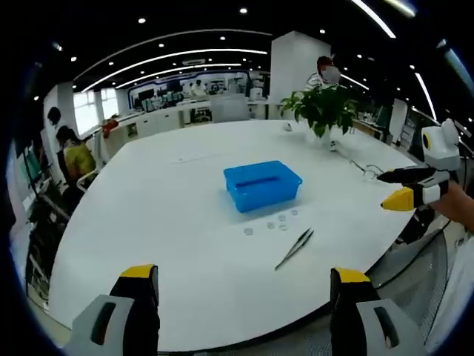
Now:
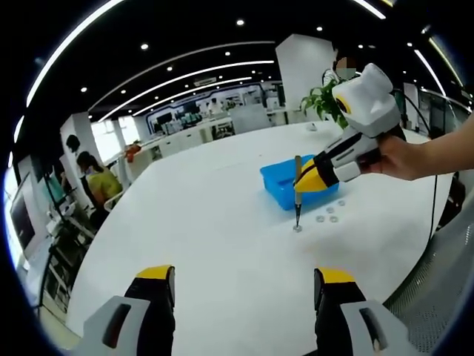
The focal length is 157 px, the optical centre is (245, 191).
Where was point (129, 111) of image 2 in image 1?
[113, 83]
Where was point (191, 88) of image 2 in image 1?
[178, 67]
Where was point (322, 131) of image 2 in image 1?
[297, 133]
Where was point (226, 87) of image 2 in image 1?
[213, 70]
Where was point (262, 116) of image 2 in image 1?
[242, 105]
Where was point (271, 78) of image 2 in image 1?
[260, 69]
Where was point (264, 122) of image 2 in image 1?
[243, 112]
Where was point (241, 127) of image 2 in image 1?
[220, 114]
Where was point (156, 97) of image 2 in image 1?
[142, 72]
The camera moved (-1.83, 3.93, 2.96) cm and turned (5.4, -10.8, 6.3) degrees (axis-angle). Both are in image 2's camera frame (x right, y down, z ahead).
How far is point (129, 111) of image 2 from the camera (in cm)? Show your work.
Same point in image 1: (113, 83)
Lens distortion: too large to triangulate
Estimated depth ≈ 405.5 cm
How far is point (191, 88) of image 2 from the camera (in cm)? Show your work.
Same point in image 1: (178, 67)
Lens distortion: too large to triangulate
Estimated depth ≈ 423.0 cm
